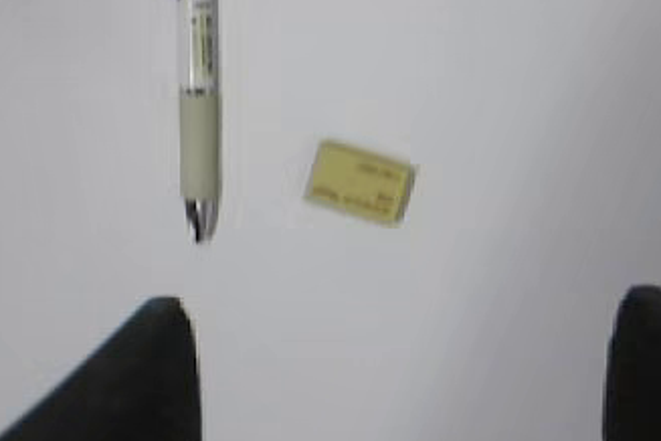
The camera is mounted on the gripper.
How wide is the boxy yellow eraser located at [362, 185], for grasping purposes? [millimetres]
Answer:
20 mm or so.
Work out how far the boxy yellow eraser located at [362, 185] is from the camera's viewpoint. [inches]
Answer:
Roughly 13.0 in from the viewpoint.
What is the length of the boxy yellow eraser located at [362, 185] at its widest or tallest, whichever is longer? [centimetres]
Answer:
Probably 3.2 cm.
